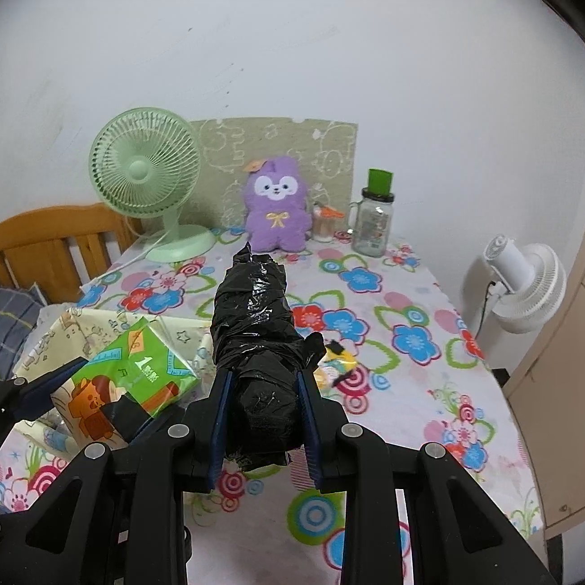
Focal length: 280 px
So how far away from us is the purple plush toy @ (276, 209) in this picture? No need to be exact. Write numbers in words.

five hundred thirty-nine millimetres

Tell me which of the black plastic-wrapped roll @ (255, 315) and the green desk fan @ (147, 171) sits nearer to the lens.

the black plastic-wrapped roll

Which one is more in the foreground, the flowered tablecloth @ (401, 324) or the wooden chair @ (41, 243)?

the flowered tablecloth

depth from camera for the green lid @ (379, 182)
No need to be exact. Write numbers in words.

four hundred seventy-four millimetres

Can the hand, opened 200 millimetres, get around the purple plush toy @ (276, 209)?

yes

